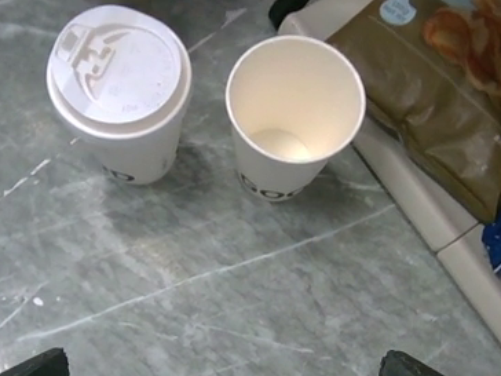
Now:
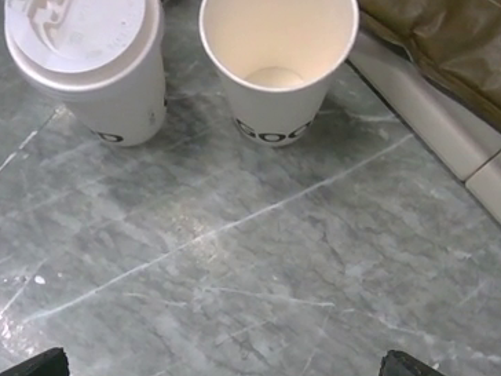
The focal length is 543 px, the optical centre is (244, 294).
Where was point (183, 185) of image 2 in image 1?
[184, 227]
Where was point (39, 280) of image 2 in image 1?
[37, 301]
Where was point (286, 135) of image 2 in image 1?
[285, 194]
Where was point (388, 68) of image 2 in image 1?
[379, 145]
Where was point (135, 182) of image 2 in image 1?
[139, 219]
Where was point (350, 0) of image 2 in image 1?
[359, 93]
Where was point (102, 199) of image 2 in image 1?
[106, 231]
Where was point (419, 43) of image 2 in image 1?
[409, 128]
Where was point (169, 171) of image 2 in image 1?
[172, 212]
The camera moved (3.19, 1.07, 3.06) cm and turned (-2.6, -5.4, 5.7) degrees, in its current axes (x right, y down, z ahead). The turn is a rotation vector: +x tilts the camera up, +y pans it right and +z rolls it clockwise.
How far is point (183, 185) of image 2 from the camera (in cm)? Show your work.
Match in image 1: (184, 227)
Lens distortion: small
With the camera's turn undone = (184, 227) rotated by (2.6, 5.4, -5.7) degrees = (228, 206)
Disparity in x = 228 - 183 = 45 px
Pixels from centre = 228 - 244 = -16 px
Depth = (focal length × move right - pixels from centre × move ahead) / disparity = (543 × 3.19 - (-16) × 3.06) / 45 = (1732.17 - (-48.96)) / 45 = 1781.13 / 45 = 39.6 cm
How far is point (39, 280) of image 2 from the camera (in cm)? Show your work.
Match in image 1: (37, 301)
Lens distortion: small
With the camera's turn undone = (37, 301) rotated by (2.6, 5.4, -5.7) degrees = (94, 294)
Disparity in x = 94 - 39 = 55 px
Pixels from centre = 94 - 244 = -150 px
Depth = (focal length × move right - pixels from centre × move ahead) / disparity = (543 × 3.19 - (-150) × 3.06) / 55 = (1732.17 - (-459)) / 55 = 2191.17 / 55 = 39.8 cm
